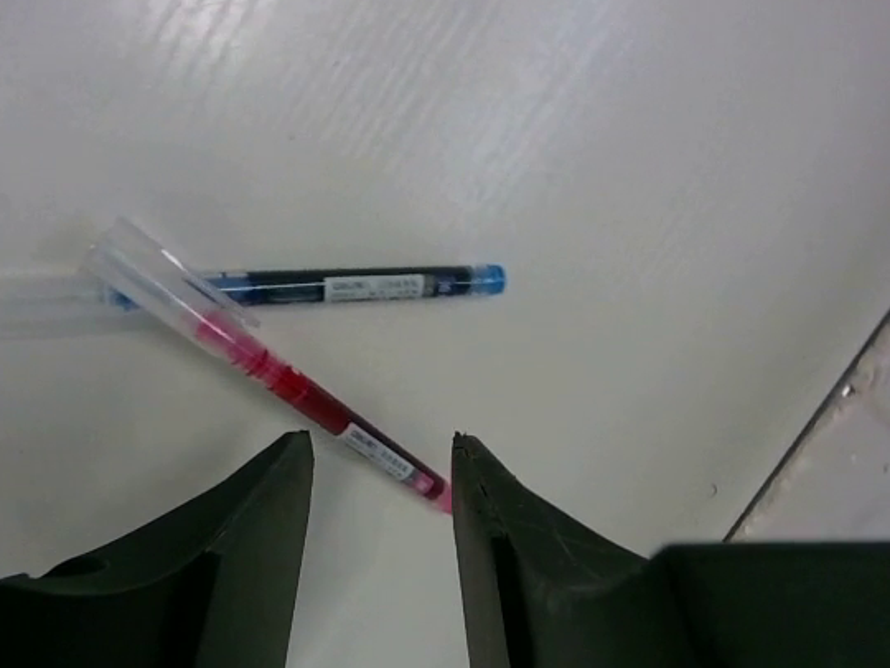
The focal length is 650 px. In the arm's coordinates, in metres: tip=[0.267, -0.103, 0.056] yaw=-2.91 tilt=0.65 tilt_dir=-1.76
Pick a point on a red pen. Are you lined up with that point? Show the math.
Red pen: at (129, 261)
Where the gripper would land if lowered straight down: (336, 390)
Gap right in the image ≈ -0.052 m
Gap up in the image ≈ 0.040 m
Image right, in the arm's axes = (cos(yaw), sin(yaw)) = (cos(-2.91), sin(-2.91)) = (-0.973, -0.230)
Image up, in the arm's axes = (-sin(yaw), cos(yaw)) = (0.230, -0.973)
Move = gap right * image right + gap up * image up = -0.052 * (-0.973, -0.230) + 0.040 * (0.230, -0.973) = (0.060, -0.027) m
Target = tip + move = (0.267, -0.103) + (0.060, -0.027) = (0.327, -0.130) m
Length of the move = sqrt(0.060^2 + (-0.027)^2) = 0.066 m
Lined up (within 0.02 m)? 0.066 >= 0.02, so no
